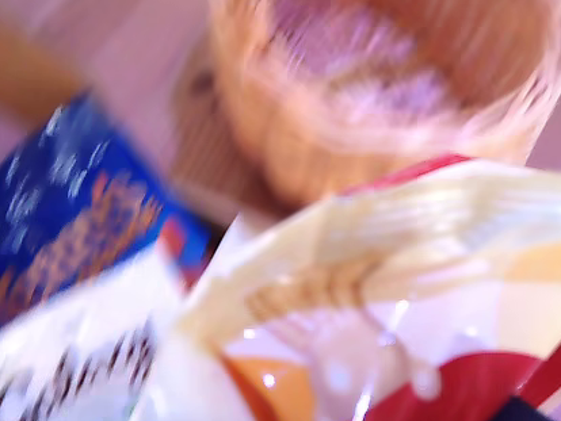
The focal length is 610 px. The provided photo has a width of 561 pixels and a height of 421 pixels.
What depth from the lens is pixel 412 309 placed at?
0.270 feet

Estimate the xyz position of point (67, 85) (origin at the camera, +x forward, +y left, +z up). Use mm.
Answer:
(290, 97, 57)

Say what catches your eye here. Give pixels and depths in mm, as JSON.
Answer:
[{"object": "woven basket", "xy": [400, 30], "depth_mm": 429}]

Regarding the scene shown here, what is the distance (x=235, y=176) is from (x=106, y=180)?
0.116m

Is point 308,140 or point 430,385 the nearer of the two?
point 430,385

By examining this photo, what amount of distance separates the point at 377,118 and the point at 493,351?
207 millimetres

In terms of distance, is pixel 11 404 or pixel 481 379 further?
pixel 11 404

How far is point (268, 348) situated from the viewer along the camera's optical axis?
8.3 cm

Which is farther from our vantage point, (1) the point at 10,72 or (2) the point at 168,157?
(2) the point at 168,157

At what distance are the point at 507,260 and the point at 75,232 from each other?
24.0 centimetres

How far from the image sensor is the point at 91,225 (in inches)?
11.45

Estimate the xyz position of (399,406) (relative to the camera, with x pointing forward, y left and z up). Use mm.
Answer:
(79, -15, -25)

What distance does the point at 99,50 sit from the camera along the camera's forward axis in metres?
0.435

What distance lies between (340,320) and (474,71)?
1.124 feet

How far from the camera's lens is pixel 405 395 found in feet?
0.259

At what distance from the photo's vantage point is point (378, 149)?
276 mm

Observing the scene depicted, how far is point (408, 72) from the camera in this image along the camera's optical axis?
0.419 meters

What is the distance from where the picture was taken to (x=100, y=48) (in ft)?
1.430
